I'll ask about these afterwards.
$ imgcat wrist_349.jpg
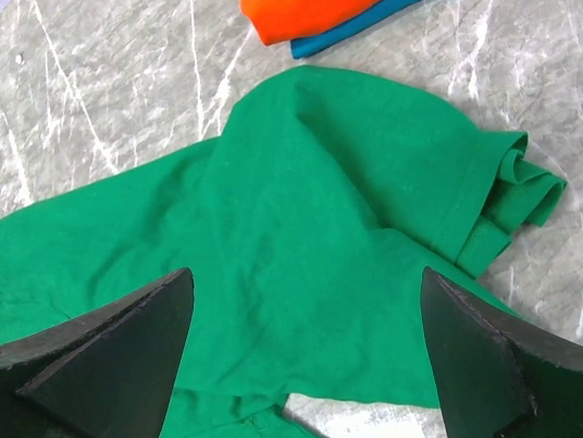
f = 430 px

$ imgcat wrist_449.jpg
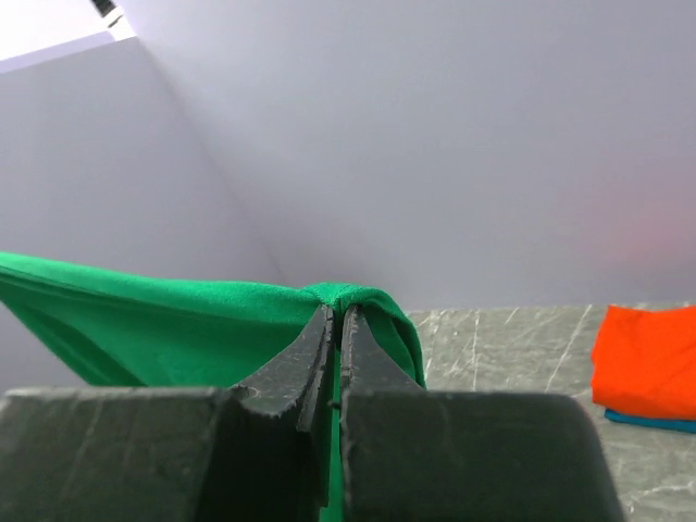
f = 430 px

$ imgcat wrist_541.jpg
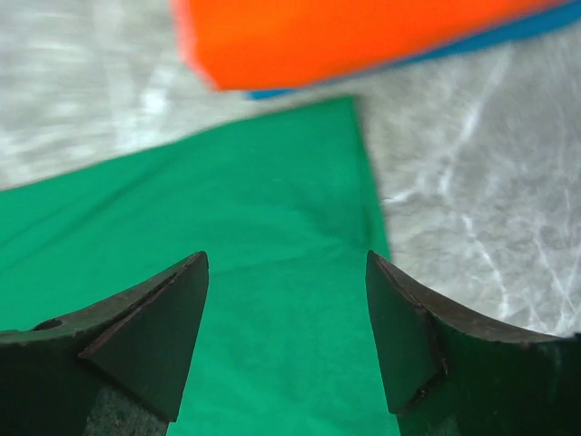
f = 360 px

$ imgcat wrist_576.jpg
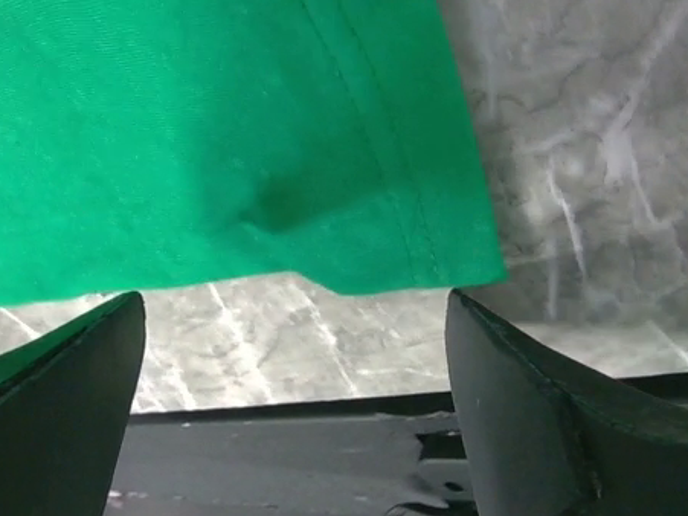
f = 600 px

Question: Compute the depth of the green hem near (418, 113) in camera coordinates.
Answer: Around 0.11m.

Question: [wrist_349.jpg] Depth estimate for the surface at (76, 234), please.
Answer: 0.44m.

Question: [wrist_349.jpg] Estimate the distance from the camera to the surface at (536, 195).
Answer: 0.25m.

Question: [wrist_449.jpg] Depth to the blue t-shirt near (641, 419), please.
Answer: I'd estimate 0.64m.

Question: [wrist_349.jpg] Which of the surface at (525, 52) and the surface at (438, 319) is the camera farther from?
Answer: The farther one is the surface at (525, 52).

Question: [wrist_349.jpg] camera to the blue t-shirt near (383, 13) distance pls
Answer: That's 0.33m.

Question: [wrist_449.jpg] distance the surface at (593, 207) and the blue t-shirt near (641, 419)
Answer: I get 0.37m.

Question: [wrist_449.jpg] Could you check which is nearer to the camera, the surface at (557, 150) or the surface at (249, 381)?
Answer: the surface at (249, 381)

